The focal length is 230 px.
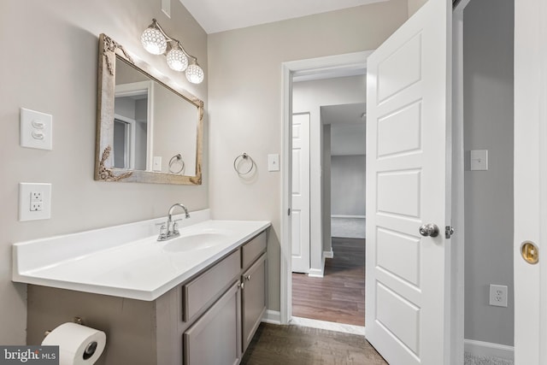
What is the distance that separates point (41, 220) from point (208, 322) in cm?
75

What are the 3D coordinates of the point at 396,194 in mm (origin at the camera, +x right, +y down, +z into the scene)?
(734, 72, 1400)

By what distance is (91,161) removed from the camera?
3.51 feet

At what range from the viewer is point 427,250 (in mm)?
1188

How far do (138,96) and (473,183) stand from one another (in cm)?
209

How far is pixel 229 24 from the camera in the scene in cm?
193

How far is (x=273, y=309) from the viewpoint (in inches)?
74.0

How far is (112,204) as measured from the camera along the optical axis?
116cm

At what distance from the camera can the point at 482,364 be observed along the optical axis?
1.42 m

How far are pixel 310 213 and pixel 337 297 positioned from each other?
958 millimetres

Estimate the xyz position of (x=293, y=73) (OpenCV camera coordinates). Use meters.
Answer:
(0.17, -0.89, 1.92)

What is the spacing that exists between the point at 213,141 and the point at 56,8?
119 cm

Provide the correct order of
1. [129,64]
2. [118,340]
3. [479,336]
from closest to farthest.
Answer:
[118,340]
[129,64]
[479,336]

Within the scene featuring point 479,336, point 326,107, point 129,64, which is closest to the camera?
point 129,64

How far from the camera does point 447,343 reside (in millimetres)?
1115

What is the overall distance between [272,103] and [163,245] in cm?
131

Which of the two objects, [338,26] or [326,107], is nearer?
[338,26]

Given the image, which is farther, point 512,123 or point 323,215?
point 323,215

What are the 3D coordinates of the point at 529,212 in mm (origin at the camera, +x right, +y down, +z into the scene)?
(749, 88, 685)

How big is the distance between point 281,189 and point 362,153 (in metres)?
7.06

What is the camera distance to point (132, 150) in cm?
128

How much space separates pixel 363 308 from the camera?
2090mm

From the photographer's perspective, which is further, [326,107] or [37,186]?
[326,107]
